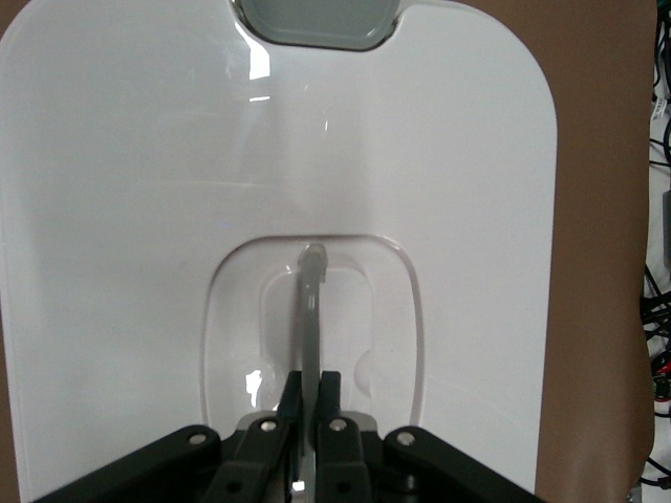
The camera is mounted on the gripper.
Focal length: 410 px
### camera to the surface at column 368, row 373 distance pls
Reply in plain English.
The camera is 17.3 cm from the surface at column 368, row 373.

### What depth would a depth sensor at the camera report for the surface at column 155, row 403? Reply in plain English.
Somewhere near 16.3 cm.

### Can you measure the surface at column 416, row 36 to the surface at column 368, row 373? Reply in plain English.
It comes to 13.7 cm.

